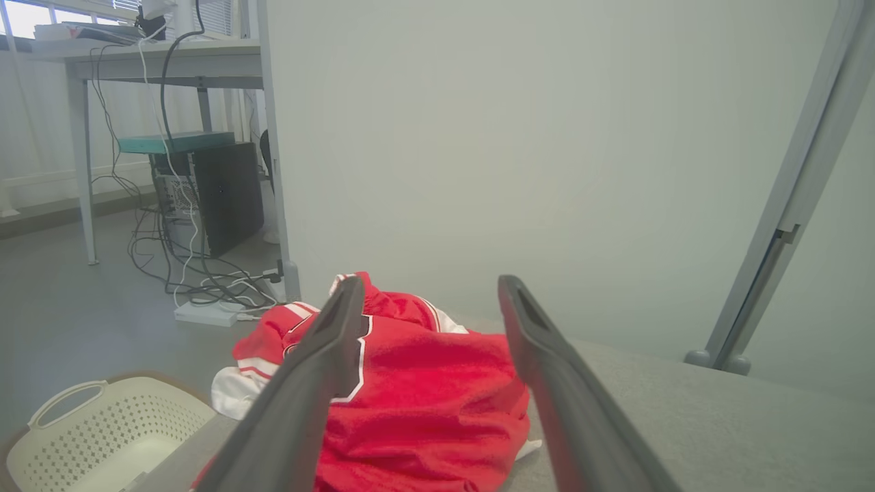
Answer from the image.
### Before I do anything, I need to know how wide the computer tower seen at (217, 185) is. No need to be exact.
49cm

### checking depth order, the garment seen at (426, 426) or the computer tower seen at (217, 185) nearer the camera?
The garment

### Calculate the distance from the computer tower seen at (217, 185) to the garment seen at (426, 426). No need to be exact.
162cm

